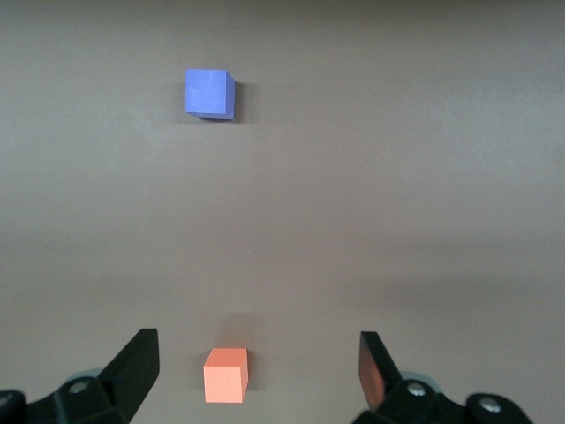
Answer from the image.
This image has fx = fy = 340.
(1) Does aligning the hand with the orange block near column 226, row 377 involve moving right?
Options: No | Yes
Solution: No
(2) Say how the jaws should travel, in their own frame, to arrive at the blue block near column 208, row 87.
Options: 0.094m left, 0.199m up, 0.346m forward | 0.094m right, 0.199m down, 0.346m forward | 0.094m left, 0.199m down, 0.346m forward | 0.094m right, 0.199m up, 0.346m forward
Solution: 0.094m left, 0.199m up, 0.346m forward
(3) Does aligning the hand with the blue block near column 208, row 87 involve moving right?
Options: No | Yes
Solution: No
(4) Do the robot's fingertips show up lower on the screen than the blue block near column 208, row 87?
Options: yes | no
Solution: yes
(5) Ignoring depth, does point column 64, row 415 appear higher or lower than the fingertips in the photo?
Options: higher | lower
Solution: lower
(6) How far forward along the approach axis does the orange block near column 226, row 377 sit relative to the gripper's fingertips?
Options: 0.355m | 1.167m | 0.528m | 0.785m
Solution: 0.355m
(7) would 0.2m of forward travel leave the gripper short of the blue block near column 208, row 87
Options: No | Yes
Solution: Yes
